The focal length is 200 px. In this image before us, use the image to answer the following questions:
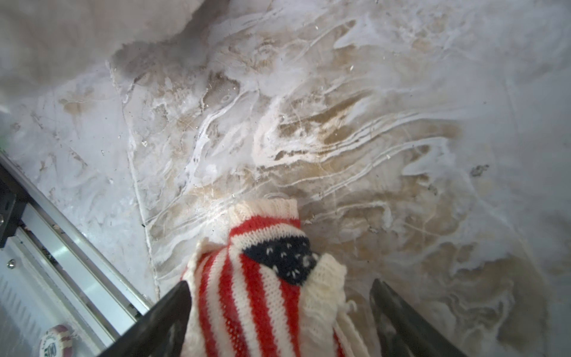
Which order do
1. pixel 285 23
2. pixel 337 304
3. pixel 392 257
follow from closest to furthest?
pixel 337 304 < pixel 392 257 < pixel 285 23

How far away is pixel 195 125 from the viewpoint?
0.174 meters

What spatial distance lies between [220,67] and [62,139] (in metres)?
0.207

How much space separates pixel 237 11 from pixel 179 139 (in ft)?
0.372

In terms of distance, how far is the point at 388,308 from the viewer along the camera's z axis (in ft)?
0.260

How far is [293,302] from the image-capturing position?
0.306 ft

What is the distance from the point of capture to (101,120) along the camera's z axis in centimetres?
20.9

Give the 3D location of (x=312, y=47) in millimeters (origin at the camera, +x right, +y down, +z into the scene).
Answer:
(23, -89, 148)

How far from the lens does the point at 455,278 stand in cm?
11.4

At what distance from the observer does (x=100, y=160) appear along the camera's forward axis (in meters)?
0.205

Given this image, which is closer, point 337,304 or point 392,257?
point 337,304

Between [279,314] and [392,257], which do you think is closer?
[279,314]

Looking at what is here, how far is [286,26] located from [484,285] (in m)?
0.202

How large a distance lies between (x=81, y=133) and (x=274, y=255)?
0.833 feet

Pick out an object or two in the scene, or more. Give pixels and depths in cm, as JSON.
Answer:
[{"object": "sweater", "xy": [247, 294], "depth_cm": 9.6}]

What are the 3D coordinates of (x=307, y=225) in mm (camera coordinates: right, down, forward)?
(18, 32, 140)

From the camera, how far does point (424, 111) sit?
124 mm

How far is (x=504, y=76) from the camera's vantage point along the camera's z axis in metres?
0.114
